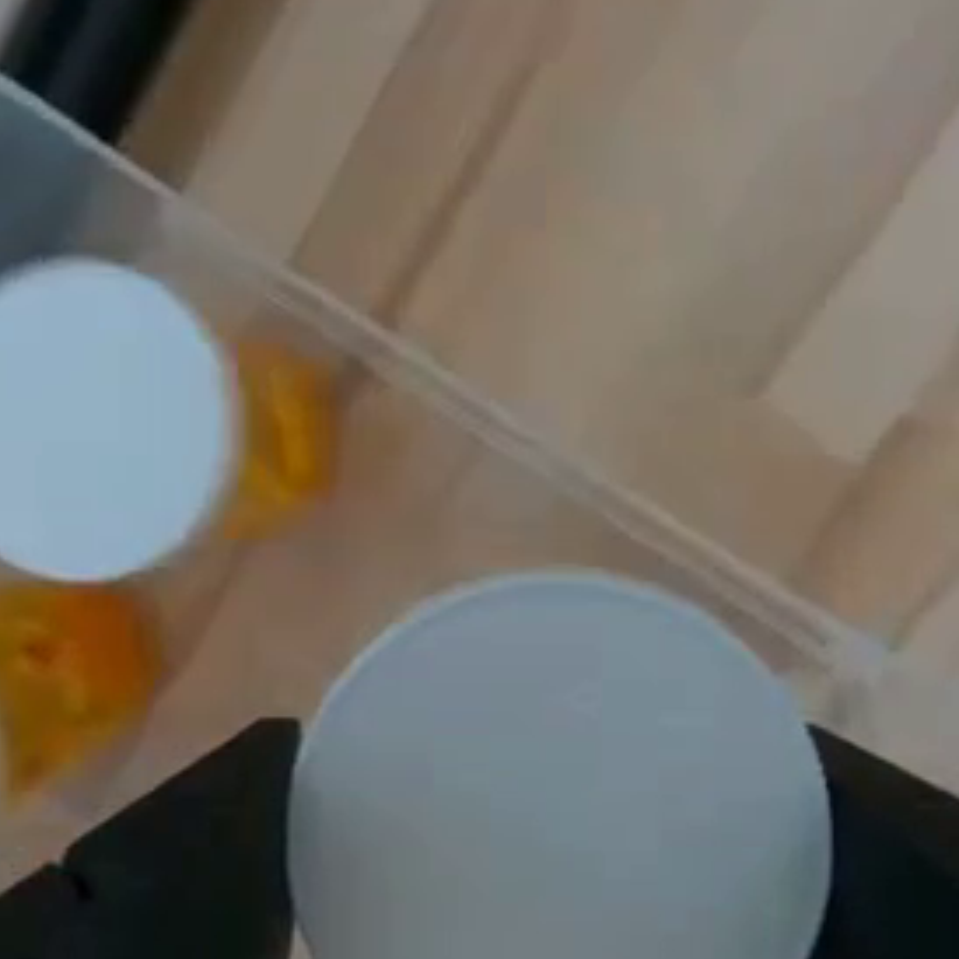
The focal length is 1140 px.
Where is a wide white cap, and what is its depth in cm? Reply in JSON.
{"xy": [561, 810], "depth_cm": 9.0}
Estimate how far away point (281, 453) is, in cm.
21.3
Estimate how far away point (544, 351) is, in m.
0.210
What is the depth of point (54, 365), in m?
0.150
